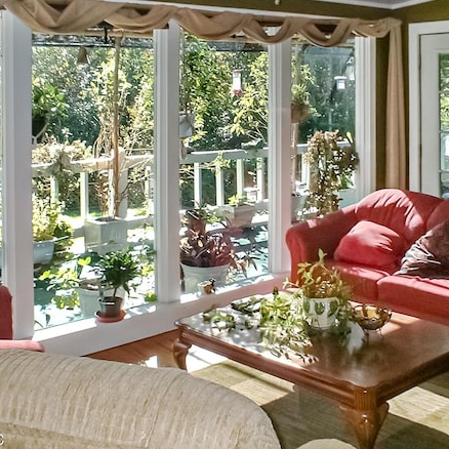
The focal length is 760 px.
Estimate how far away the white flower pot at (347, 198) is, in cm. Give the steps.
Endpoints: (348, 188), (348, 206)
Actual size ≈ 15.0 cm
Apparent size = 206 − 188 = 18 px
Depth = focal length × actual size / apparent size = 760 × 15.0 / 18 = 633.3 cm
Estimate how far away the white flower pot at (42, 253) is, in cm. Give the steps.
Endpoints: (43, 240), (43, 264)
Actual size ≈ 14.0 cm
Apparent size = 264 − 240 = 24 px
Depth = focal length × actual size / apparent size = 760 × 14.0 / 24 = 443.3 cm
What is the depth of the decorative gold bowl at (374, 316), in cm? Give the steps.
Endpoints: (351, 310), (390, 318)
Actual size ≈ 18.7 cm
Apparent size = √((390 − 351)² + (318 − 310)²) = 40 px
Depth = focal length × actual size / apparent size = 760 × 18.7 / 40 = 355.3 cm
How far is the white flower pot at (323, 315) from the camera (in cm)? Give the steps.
Endpoints: (303, 308), (339, 308)
Actual size ≈ 17.0 cm
Apparent size = 339 − 303 = 36 px
Depth = focal length × actual size / apparent size = 760 × 17.0 / 36 = 358.9 cm
